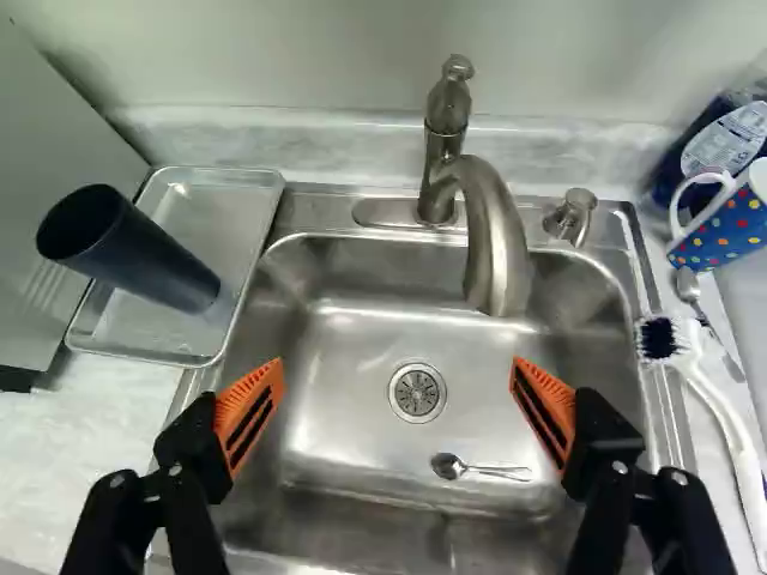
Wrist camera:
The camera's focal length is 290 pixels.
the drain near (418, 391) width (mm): 113
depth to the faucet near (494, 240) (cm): 20.5
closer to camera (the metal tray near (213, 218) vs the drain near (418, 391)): metal tray
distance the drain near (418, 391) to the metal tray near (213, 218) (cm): 47.9
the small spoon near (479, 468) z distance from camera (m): 0.500
